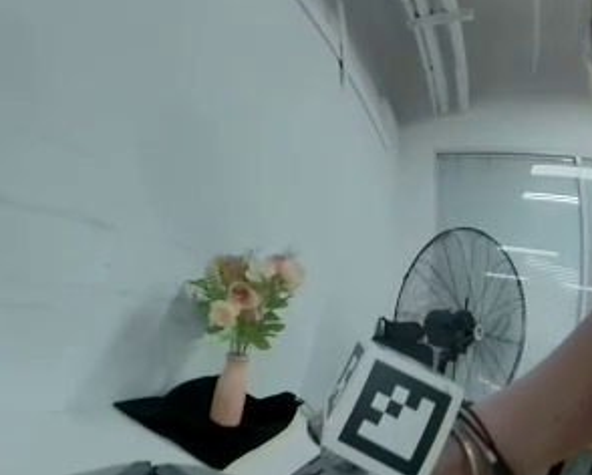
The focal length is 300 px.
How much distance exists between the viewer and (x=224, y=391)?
48.7cm

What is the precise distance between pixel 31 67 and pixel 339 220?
3.927 ft

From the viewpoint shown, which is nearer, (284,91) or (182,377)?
(182,377)

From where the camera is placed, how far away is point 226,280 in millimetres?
427

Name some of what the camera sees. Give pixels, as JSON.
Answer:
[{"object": "fan", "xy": [462, 304]}]

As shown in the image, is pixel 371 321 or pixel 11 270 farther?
pixel 371 321

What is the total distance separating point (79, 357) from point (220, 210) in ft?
1.404

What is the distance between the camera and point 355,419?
159mm

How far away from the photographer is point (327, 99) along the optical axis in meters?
1.300

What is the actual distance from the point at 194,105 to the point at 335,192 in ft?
2.622

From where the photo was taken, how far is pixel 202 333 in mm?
614

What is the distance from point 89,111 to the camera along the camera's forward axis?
0.397 metres

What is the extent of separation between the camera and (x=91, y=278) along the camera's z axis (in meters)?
0.384

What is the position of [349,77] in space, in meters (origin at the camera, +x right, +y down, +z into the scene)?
(0.305, -0.802, 1.624)

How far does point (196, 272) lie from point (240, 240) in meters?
0.168

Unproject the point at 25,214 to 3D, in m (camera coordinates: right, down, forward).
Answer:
(-0.341, -0.052, 0.298)

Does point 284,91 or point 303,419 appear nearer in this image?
point 303,419

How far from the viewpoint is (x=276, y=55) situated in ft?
3.140
